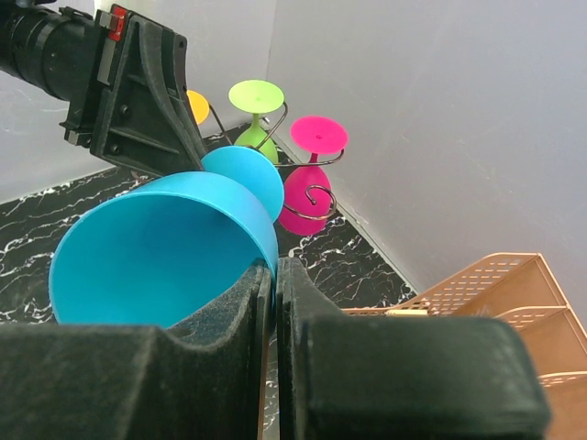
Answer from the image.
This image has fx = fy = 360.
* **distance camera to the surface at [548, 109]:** 19.0 inches.
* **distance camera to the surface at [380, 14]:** 24.5 inches.
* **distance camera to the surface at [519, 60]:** 19.3 inches.
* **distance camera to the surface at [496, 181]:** 22.6 inches.
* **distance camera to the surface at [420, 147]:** 26.0 inches.
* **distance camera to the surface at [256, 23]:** 31.5 inches.
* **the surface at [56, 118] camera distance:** 27.1 inches.
